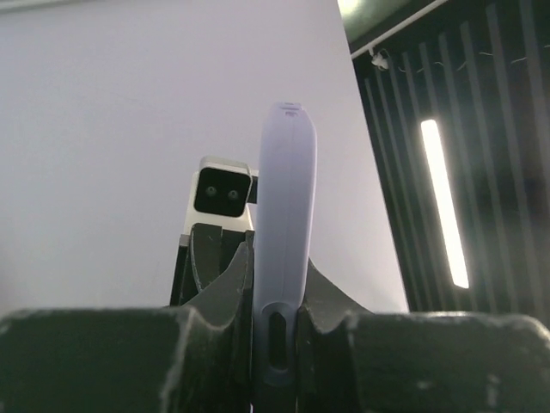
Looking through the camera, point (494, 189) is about 184.8cm away.
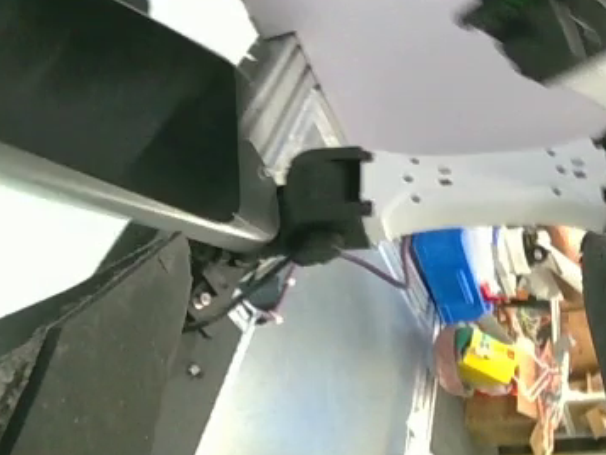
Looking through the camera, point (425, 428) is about 98.8cm away.
